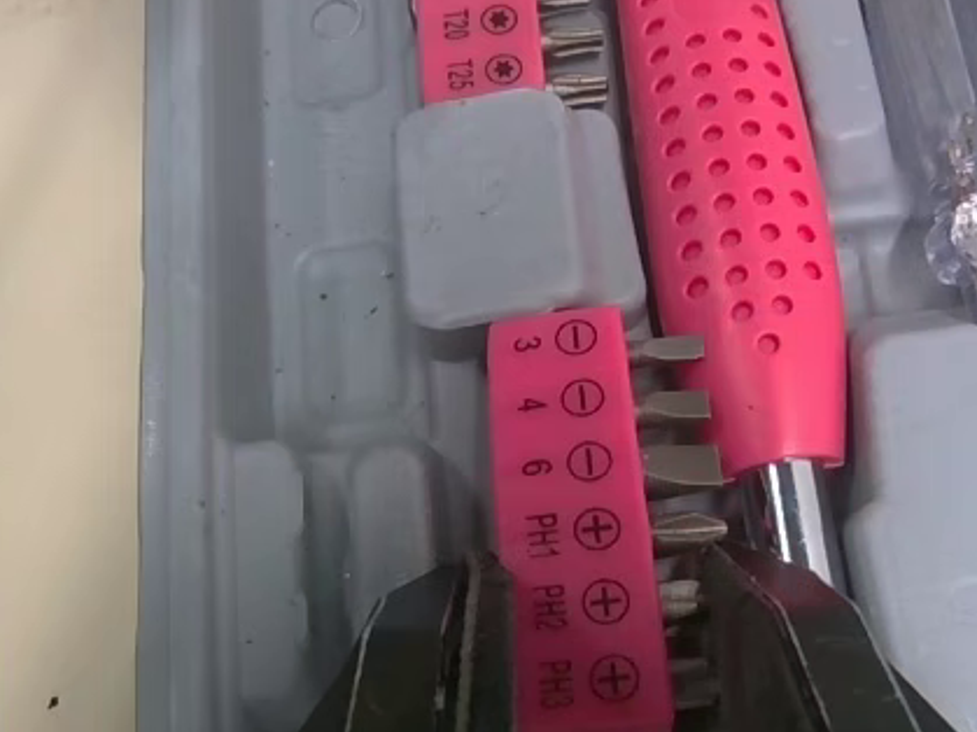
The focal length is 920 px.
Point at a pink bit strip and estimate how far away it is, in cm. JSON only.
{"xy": [572, 523], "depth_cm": 9.8}
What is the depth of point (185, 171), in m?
0.117
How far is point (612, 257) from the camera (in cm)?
11.1
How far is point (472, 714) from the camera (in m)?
0.069
